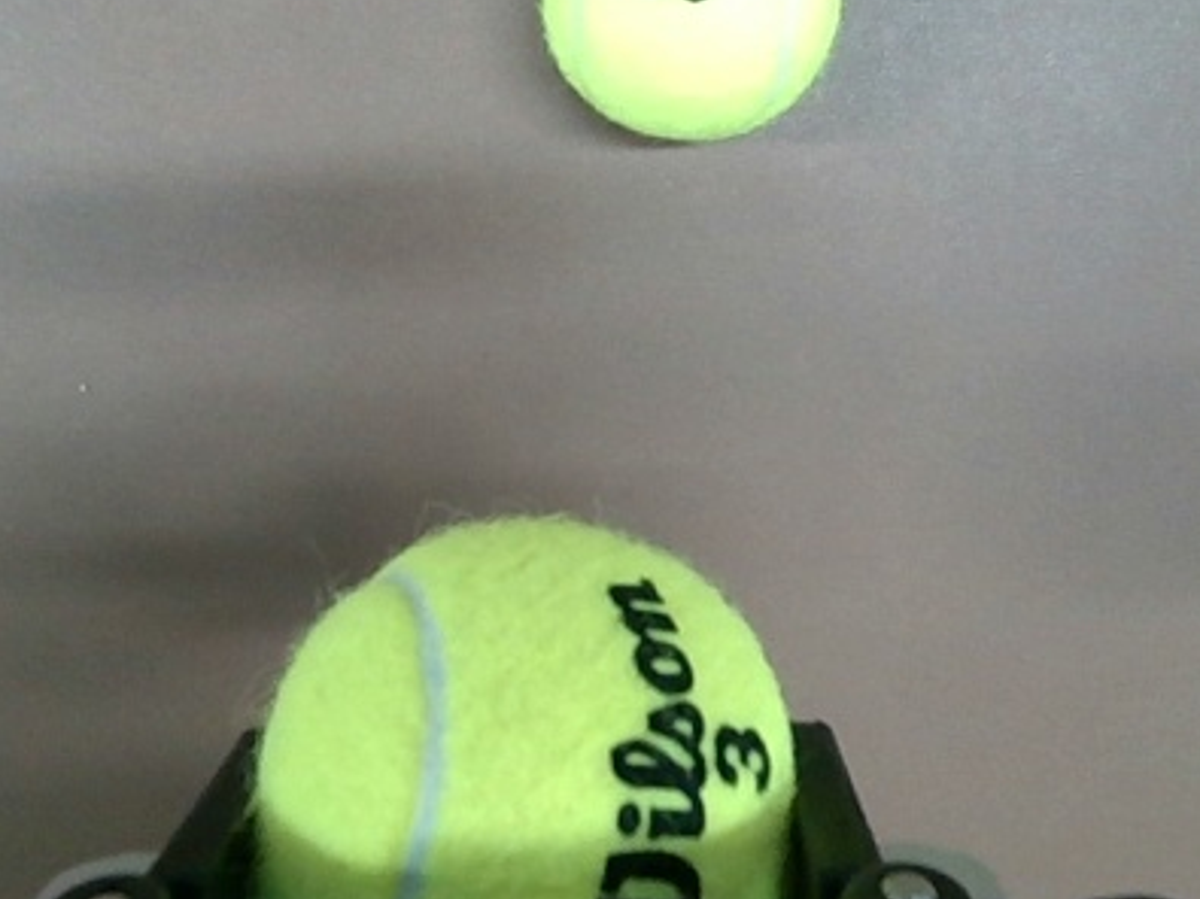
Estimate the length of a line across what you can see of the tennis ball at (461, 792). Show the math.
Physical size ≈ 5.8 cm
Opposite edges: (256, 792), (791, 792)
Size in the image = 791 − 256 = 535 px
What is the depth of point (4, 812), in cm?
35.8
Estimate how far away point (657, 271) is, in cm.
31.9
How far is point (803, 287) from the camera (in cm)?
31.9
